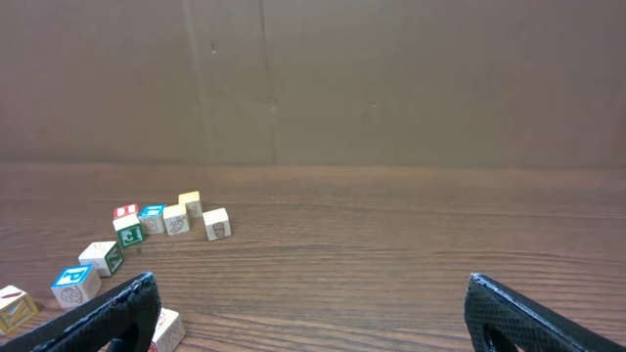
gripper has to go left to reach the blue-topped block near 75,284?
yes
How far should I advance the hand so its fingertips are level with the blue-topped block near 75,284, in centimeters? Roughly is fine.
18
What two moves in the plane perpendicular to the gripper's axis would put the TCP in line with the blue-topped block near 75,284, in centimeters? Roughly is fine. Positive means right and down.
(-24, 17)
